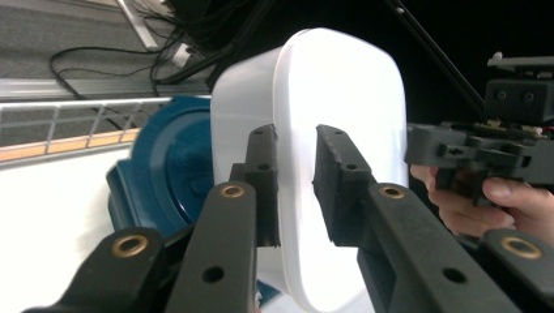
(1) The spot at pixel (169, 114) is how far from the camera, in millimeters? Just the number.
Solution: 188
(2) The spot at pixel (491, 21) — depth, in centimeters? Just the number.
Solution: 94.7
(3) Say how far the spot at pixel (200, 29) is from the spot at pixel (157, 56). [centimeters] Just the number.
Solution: 29.5
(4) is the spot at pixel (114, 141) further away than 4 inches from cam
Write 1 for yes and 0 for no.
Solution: 1
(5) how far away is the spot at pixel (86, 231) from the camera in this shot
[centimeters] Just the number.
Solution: 18.0
